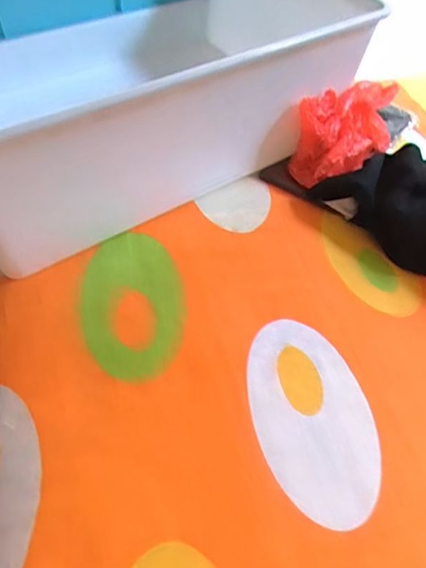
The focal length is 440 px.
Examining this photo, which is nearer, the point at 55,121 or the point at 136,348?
the point at 55,121

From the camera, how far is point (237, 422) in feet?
1.256

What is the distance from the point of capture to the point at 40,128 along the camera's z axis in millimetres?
334

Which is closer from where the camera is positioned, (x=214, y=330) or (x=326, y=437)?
(x=326, y=437)

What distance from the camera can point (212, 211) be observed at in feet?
1.814

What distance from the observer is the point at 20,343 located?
1.375 feet

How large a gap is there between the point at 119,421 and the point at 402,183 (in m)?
0.416

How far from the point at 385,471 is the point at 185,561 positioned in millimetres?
177

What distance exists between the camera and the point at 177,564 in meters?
0.312

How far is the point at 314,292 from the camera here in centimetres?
48.9

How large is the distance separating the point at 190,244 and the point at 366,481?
0.928 feet

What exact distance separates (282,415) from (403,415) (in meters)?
0.112

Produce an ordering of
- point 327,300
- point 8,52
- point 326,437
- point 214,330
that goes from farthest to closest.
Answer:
1. point 8,52
2. point 327,300
3. point 214,330
4. point 326,437

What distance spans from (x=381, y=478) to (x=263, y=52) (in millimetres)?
398

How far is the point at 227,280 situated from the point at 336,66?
300 millimetres

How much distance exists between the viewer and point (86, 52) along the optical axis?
0.654 metres

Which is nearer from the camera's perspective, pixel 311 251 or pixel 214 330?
pixel 214 330

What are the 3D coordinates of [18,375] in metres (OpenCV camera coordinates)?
(-0.176, 0.083, 0.400)

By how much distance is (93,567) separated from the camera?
0.312 metres

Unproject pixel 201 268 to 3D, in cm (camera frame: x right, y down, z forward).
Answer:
(-1.2, -1.6, 46.7)

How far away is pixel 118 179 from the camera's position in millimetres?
459

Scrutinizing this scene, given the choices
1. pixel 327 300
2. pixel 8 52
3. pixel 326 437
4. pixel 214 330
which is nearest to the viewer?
pixel 326 437

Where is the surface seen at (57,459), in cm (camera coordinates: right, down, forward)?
(-12.6, 14.1, 35.4)
